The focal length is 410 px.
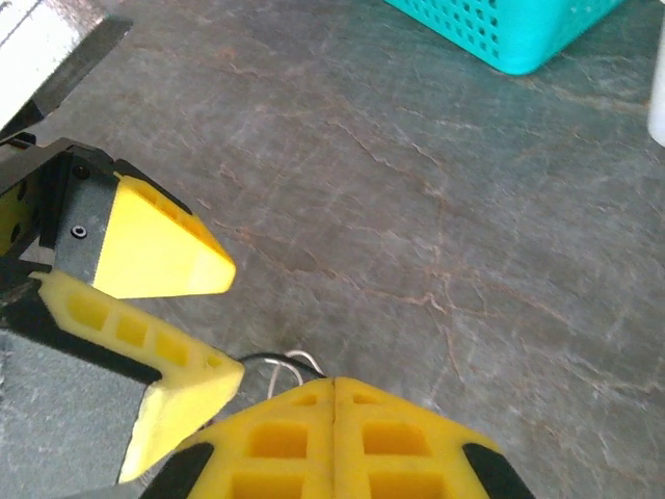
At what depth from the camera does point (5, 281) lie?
88 millimetres

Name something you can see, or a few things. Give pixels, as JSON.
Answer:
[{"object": "white strand", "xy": [281, 364]}]

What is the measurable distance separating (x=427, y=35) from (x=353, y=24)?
0.205ft

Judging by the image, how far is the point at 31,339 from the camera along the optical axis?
81 mm

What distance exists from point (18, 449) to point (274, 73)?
29.5 centimetres

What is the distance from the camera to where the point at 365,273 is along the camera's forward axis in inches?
9.21

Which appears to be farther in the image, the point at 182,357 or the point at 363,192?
the point at 363,192

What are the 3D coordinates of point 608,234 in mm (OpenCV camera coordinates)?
(144, -6, 213)

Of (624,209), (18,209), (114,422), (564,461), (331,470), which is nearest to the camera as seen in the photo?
(331,470)

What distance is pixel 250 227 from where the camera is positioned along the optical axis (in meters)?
0.27

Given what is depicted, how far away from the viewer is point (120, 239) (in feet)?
0.56

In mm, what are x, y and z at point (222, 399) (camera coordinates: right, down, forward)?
(-35, 47, 124)

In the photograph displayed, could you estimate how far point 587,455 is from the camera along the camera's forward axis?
0.577ft

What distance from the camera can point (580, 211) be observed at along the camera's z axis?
0.22m

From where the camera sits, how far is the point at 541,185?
232 mm

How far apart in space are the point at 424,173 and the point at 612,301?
12.2 cm

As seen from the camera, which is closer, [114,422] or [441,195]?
[114,422]

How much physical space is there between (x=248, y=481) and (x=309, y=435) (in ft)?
0.04
